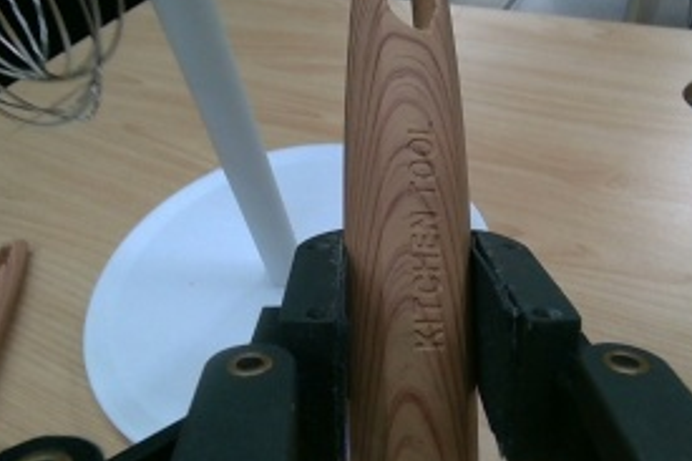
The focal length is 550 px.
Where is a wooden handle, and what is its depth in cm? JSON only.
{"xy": [411, 459], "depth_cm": 8.6}
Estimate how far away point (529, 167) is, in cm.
32.8
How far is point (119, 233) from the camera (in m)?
0.332
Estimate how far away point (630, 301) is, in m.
0.256
